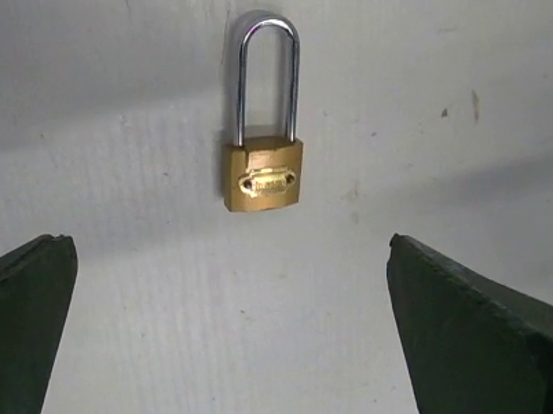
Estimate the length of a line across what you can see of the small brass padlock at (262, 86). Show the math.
Real size: about 7.2 cm
Edge pixels: (262, 14), (262, 209)
Apparent size = 209 - 14 = 195 px
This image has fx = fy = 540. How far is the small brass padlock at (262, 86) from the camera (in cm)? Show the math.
Depth = focal length * real size / apparent size = 540 * 7.2 / 195 = 19.9 cm
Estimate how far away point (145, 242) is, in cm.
21.3
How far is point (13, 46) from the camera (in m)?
0.17
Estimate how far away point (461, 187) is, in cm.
25.6
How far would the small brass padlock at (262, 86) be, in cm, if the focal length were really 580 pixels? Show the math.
Depth = focal length * real size / apparent size = 580 * 7.2 / 195 = 21.4 cm
